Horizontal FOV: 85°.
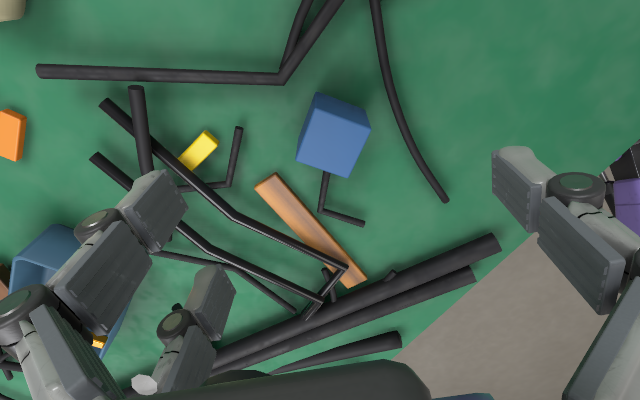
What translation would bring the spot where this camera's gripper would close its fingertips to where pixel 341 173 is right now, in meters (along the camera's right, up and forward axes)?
(0.010, 0.026, 0.150)

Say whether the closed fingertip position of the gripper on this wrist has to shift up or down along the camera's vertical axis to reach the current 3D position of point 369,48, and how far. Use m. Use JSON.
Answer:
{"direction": "up", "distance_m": 0.131}

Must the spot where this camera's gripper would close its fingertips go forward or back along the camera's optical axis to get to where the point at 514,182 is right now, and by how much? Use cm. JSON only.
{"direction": "back", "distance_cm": 3.1}

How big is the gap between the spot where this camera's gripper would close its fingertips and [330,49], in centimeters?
19.4

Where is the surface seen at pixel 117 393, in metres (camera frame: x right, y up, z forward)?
(-0.041, -0.039, 0.071)

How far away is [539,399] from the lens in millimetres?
1964

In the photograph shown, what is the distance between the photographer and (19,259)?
346 millimetres

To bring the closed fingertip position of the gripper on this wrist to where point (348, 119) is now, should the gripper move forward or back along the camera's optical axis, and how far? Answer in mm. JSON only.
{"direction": "forward", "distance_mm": 126}

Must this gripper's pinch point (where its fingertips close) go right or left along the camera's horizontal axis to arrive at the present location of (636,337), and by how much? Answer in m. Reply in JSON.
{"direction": "right", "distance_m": 0.053}

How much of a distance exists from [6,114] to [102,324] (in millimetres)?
335

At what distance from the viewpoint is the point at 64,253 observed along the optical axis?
14.54 inches

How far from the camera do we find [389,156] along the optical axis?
0.350 metres

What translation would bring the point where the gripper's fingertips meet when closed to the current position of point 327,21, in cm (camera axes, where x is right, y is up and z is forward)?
(-0.3, 14.0, 11.6)

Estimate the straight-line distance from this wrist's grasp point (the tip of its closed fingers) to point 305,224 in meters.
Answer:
0.234

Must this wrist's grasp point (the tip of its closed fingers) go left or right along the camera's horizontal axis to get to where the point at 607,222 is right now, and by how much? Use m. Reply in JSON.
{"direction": "right", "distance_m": 0.069}

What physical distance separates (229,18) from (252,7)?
21 mm

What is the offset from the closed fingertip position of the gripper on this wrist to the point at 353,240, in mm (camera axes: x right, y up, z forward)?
(30, -45, 254)

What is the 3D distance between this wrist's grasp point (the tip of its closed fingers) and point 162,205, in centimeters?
7.2

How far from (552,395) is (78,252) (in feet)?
8.291

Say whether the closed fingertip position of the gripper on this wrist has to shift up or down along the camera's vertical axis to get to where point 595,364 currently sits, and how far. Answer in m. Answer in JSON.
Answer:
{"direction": "down", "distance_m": 0.028}
